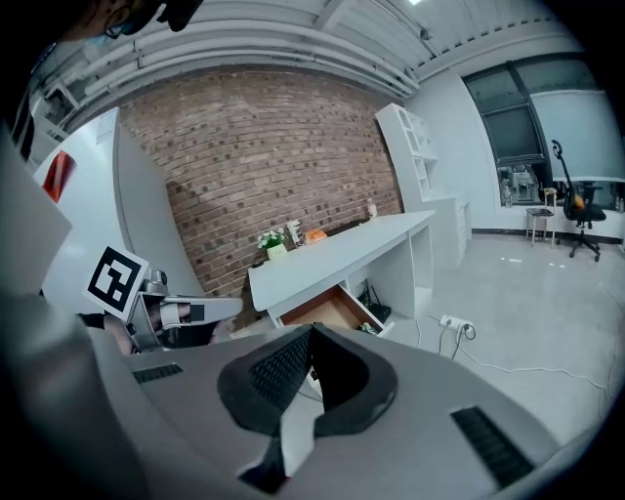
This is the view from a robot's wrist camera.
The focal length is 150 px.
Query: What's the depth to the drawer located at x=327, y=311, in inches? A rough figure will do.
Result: 24 inches
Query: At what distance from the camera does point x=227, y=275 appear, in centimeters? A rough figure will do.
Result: 86 centimeters
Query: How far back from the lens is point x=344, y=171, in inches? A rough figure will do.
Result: 47 inches
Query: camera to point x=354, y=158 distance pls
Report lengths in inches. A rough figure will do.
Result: 49 inches
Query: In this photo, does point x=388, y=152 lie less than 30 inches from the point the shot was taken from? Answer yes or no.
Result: No
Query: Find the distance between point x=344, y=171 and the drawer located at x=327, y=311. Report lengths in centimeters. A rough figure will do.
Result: 115 centimeters
